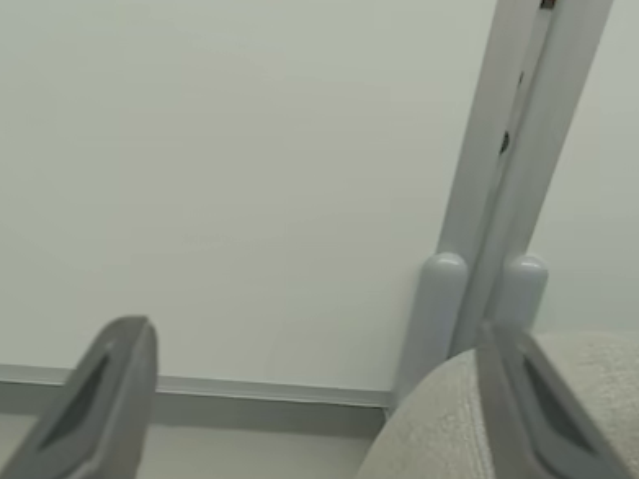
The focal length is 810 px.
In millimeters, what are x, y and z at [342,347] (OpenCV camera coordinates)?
(23, 104, 772)

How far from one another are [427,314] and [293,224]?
0.152 meters

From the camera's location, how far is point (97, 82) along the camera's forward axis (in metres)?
0.643

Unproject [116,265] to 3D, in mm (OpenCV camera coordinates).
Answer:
(-181, 23, 718)

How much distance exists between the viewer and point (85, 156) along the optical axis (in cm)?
67.0

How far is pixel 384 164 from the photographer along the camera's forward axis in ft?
2.259

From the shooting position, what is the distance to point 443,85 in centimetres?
66.1

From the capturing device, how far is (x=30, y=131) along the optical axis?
658mm

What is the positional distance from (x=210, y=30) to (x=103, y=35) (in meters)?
0.081

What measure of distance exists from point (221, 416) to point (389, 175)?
1.102ft

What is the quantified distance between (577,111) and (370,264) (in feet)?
0.698

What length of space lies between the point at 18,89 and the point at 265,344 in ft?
1.023

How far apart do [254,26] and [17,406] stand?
48.3cm

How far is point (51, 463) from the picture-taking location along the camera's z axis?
83 millimetres

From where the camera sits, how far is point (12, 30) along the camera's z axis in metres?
0.621

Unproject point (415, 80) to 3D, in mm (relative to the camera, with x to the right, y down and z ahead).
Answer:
(76, -124, 657)

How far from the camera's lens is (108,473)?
87 millimetres

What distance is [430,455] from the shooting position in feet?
1.285
